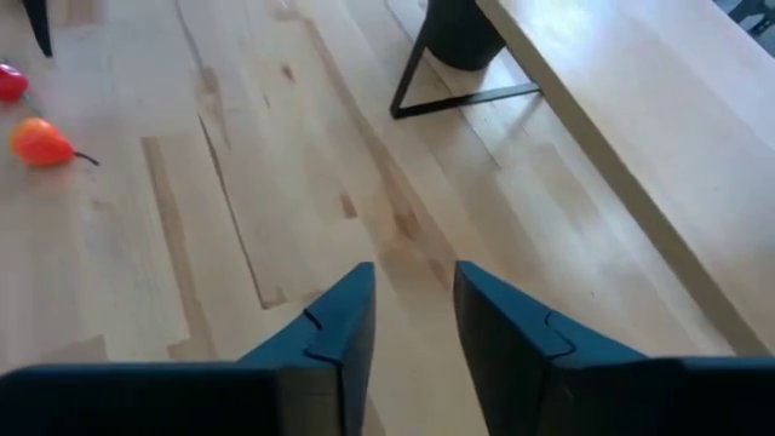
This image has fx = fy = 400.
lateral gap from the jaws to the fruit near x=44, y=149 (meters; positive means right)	-0.229
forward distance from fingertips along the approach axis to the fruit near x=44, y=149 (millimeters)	153
